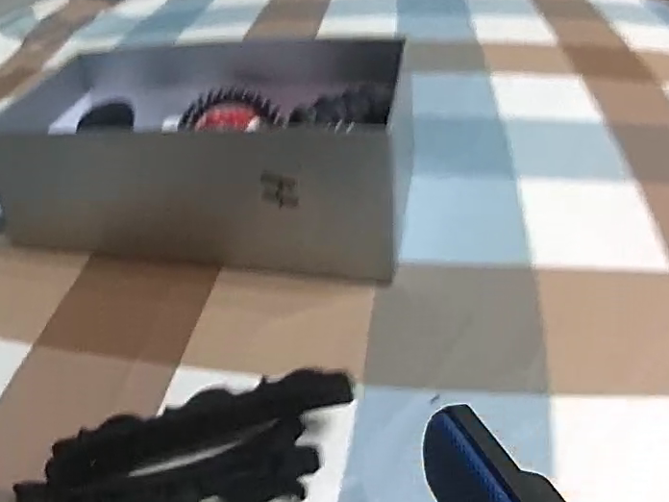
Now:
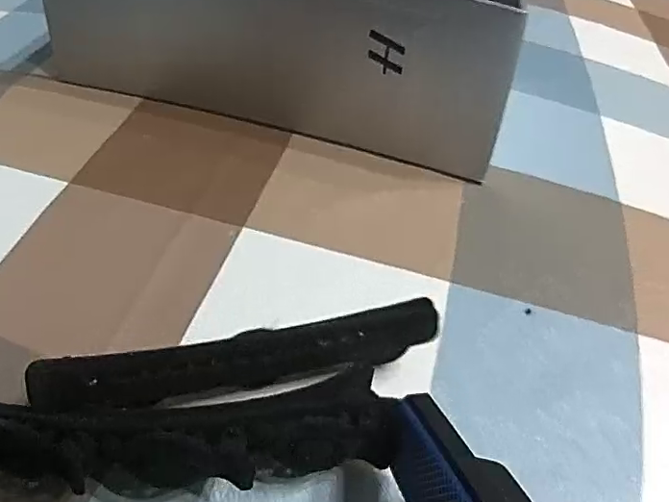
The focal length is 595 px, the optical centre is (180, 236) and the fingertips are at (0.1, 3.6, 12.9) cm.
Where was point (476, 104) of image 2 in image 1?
[368, 218]
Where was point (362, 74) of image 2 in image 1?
[264, 212]
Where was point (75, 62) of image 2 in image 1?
[28, 231]
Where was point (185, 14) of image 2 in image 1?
[107, 184]
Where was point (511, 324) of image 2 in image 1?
[417, 413]
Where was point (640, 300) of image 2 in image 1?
[553, 360]
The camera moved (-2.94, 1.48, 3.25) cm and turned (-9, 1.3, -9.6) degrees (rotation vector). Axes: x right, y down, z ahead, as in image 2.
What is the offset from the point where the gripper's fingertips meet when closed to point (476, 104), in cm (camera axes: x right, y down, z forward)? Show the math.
In image 1: (368, 218)
Lens distortion: too large to triangulate
Estimated depth ~ 16.8 cm
Right of the camera ~ 9.3 cm
Down from the camera ~ -4.2 cm
From the fingertips = (right, down, depth) - fingertips = (9.3, -4.2, 16.8) - (0.1, 3.6, 12.9) = (9.2, -7.8, 3.9) cm
If I closed now, would that point be between the fingertips? no
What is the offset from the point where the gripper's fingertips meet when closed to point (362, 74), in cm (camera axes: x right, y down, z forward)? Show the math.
In image 1: (264, 212)
Lens distortion: too large to triangulate
Estimated depth ~ 18.3 cm
Right of the camera ~ 6.0 cm
Down from the camera ~ -5.3 cm
From the fingertips = (right, down, depth) - fingertips = (6.0, -5.3, 18.3) - (0.1, 3.6, 12.9) = (5.9, -8.9, 5.4) cm
If I closed now, would that point be between the fingertips? no
